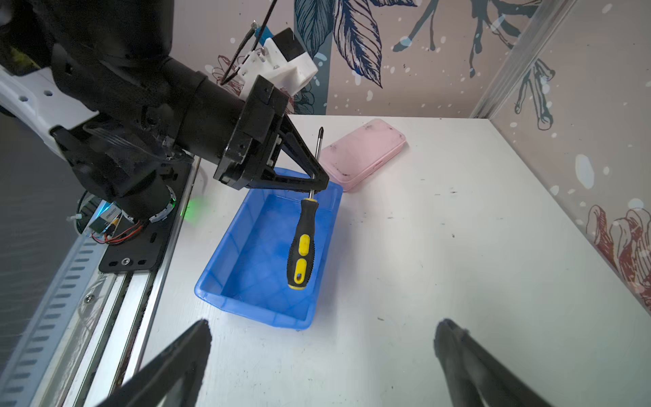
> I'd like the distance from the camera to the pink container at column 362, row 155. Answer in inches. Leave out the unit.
17.5
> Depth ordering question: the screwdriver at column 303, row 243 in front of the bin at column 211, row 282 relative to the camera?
yes
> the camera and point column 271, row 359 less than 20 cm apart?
no
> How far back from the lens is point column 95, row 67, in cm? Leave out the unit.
13.5
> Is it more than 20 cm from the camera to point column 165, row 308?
yes
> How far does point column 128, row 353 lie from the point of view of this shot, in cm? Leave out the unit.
26.2
